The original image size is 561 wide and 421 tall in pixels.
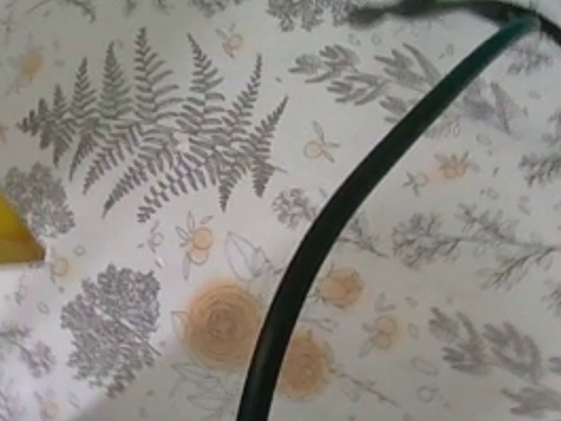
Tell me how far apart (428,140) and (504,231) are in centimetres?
5.2

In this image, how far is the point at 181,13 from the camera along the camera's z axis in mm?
429

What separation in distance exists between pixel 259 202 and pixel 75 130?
11.8 cm

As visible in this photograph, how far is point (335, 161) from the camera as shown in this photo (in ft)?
1.236

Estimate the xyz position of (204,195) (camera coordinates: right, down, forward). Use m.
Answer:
(-0.037, -0.007, 0.398)

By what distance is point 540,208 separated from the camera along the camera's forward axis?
0.339m

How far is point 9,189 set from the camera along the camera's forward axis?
0.444 metres

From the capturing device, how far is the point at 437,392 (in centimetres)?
33.6

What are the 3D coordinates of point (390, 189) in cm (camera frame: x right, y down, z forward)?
(4.7, -0.9, 36.4)

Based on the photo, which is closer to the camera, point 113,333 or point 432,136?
point 432,136

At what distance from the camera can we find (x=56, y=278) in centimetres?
41.8

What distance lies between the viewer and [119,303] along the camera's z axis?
1.314 ft

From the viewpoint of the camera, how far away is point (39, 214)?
43.2 cm

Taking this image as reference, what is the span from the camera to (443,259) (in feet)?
1.144

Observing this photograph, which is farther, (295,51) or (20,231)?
(295,51)

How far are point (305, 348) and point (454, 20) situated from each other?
0.159 meters

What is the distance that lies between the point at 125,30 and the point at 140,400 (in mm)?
194

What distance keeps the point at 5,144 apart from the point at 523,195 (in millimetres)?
276

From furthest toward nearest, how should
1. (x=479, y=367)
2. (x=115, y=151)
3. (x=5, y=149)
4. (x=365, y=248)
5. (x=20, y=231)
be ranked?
(x=5, y=149) → (x=115, y=151) → (x=365, y=248) → (x=479, y=367) → (x=20, y=231)

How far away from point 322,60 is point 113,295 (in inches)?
5.98

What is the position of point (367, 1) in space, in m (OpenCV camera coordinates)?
(0.040, -0.097, 0.391)

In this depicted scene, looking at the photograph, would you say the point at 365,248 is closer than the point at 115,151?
Yes

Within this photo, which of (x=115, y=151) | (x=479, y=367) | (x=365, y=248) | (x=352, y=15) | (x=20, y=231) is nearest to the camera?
(x=20, y=231)
